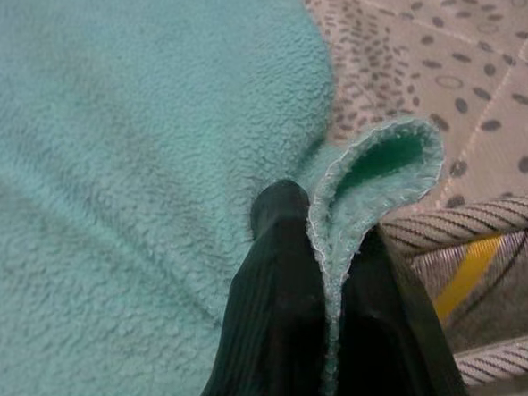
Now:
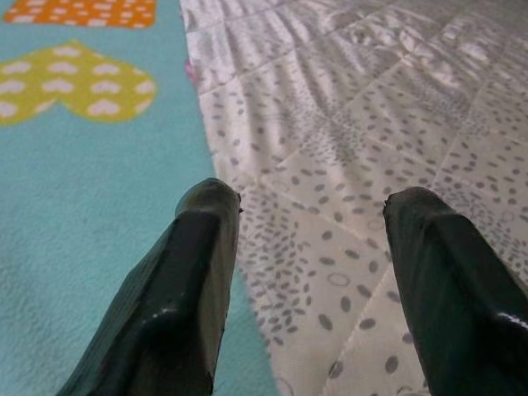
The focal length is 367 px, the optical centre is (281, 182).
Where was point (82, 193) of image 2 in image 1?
[132, 3]
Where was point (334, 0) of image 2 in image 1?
out of view
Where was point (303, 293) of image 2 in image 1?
[407, 94]
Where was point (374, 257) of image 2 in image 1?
[490, 61]
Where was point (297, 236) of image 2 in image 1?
[391, 40]
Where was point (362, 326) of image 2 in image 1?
[484, 128]
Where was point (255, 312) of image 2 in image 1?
[354, 112]
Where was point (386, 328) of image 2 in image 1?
[515, 129]
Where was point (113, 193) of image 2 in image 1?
[168, 3]
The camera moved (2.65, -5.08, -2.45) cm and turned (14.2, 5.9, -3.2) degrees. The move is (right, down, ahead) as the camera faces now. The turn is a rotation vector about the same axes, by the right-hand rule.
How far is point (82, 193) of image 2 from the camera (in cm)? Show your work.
Same point in image 1: (132, 3)
Lens distortion: small
Corrected for the turn = (132, 3) rotated by (-14.2, -5.9, 3.2) degrees = (109, 92)
Disparity in y = 92 - 193 = -101 px
Pixels from centre = 92 - 182 = -90 px
Depth = (focal length * move down - pixels from centre * move ahead) / disparity = (367 * (-5.08) - (-90) * (-2.45)) / (-101) = (-1864.36 - 220.5) / (-101) = -2084.86 / (-101) = 20.6 cm
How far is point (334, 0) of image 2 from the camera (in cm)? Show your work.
Same point in image 1: out of view, so can't triangulate
Estimated depth ~ 57.6 cm
